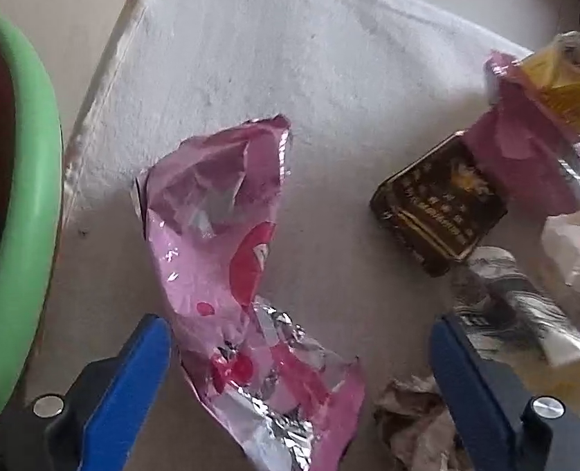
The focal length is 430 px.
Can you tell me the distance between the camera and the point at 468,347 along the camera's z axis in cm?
9.0

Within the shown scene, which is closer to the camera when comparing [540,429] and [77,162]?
[540,429]

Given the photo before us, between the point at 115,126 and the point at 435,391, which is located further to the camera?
the point at 115,126

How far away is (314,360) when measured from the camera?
16.6 centimetres

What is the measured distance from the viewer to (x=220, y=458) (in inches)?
5.91

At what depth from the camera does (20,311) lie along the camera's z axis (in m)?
0.118

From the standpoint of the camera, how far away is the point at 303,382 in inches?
6.19

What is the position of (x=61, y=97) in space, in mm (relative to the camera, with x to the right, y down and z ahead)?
(-265, -156, 423)

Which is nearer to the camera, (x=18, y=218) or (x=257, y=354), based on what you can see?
(x=18, y=218)

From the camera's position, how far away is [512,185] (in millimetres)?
183

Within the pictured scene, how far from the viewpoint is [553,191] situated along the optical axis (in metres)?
0.179

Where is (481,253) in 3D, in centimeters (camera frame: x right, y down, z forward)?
(8.8, 0.9, 18.3)

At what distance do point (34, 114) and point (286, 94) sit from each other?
0.127m

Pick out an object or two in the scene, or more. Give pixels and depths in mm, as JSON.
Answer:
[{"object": "white towel-covered table", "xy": [300, 39], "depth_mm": 229}, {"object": "brown packet", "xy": [439, 204], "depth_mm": 194}, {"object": "paper cup", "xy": [542, 337], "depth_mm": 126}, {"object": "pink foil wrapper", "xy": [246, 273], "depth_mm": 141}]

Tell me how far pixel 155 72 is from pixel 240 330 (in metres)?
0.135

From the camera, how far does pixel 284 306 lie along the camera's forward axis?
0.585 ft

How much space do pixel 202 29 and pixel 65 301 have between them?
6.15 inches

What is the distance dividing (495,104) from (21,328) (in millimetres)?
216
